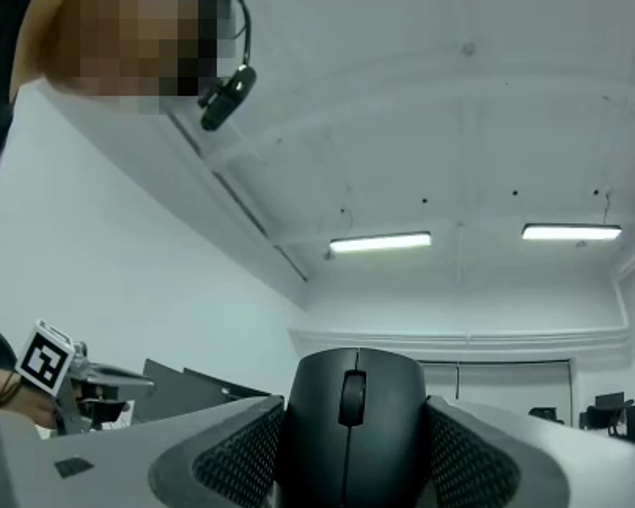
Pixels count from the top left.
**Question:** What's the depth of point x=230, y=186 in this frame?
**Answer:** 127.1 inches

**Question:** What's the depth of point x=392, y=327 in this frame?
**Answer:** 137.5 inches

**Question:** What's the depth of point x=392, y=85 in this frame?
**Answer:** 70.8 inches

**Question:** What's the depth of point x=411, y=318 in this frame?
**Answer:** 134.7 inches

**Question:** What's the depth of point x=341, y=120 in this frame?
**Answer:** 82.4 inches

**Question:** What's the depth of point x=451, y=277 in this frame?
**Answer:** 134.5 inches

